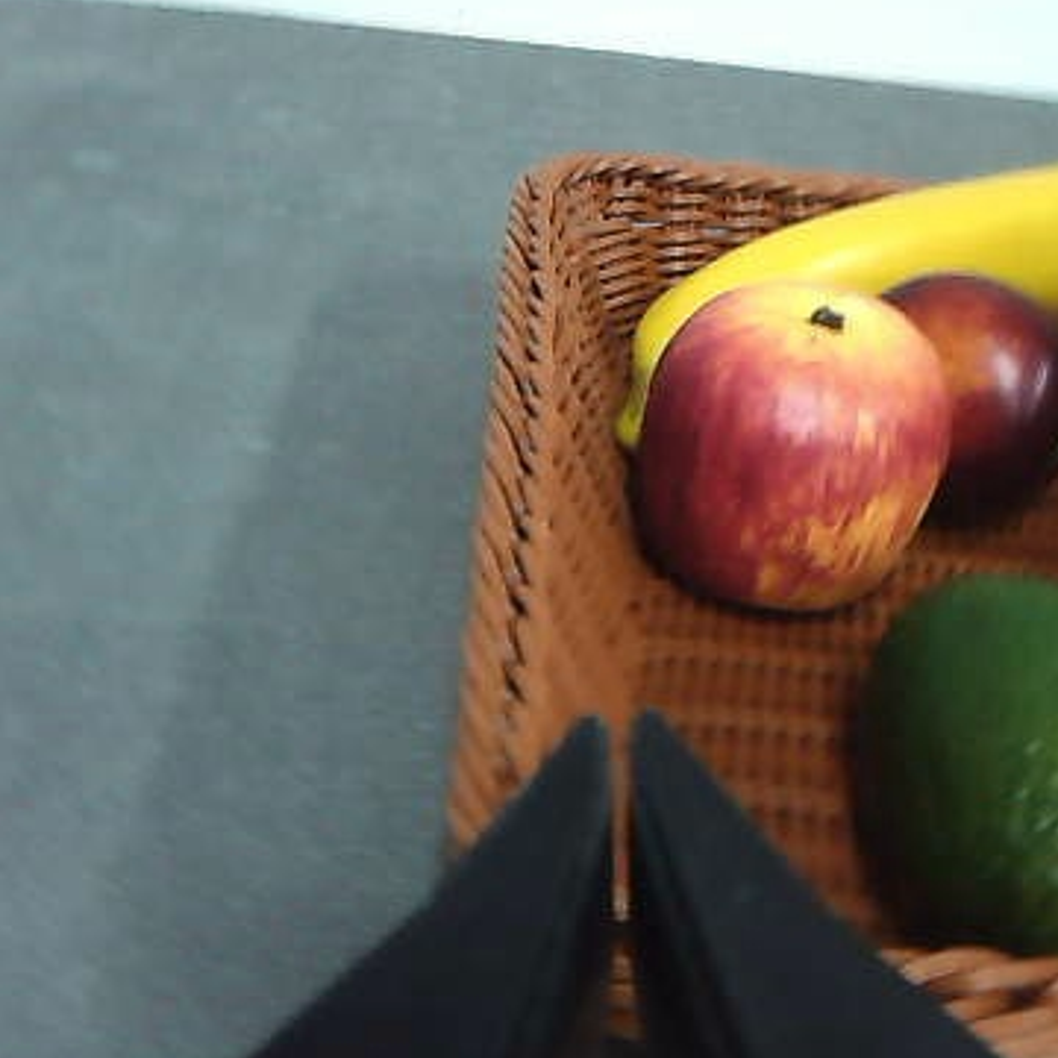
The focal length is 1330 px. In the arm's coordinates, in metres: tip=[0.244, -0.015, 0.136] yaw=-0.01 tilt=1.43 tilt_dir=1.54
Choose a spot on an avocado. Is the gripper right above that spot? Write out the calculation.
Avocado: at (1033, 762)
Going straight down, the gripper lands: below the image
Gap right in the image ≈ 0.073 m
Gap up in the image ≈ 0.070 m
Image right, in the arm's axes = (cos(yaw), sin(yaw)) = (cos(-0.01), sin(-0.01)) = (1.000, -0.010)
Image up, in the arm's axes = (-sin(yaw), cos(yaw)) = (0.010, 1.000)
Move = gap right × image right + gap up × image up = 0.073 × (1.000, -0.010) + 0.070 × (0.010, 1.000) = (0.074, 0.069) m
Target = tip + move = (0.244, -0.015) + (0.074, 0.069) = (0.318, 0.054) m
Length of the move = √(0.074² + 0.069²) = 0.101 m
Lined up (within 0.02 m)? 0.101 ≥ 0.02, so no
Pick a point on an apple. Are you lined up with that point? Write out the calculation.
Apple: at (792, 448)
Going straight down, the gripper lands: below the image
Gap right in the image ≈ 0.041 m
Gap up in the image ≈ 0.151 m
Image right, in the arm's axes = (cos(yaw), sin(yaw)) = (cos(-0.01), sin(-0.01)) = (1.000, -0.010)
Image up, in the arm's axes = (-sin(yaw), cos(yaw)) = (0.010, 1.000)
Move = gap right × image right + gap up × image up = 0.041 × (1.000, -0.010) + 0.151 × (0.010, 1.000) = (0.043, 0.151) m
Target = tip + move = (0.244, -0.015) + (0.043, 0.151) = (0.287, 0.136) m
Length of the move = √(0.043² + 0.151²) = 0.157 m
Lined up (within 0.02 m)? 0.157 ≥ 0.02, so no
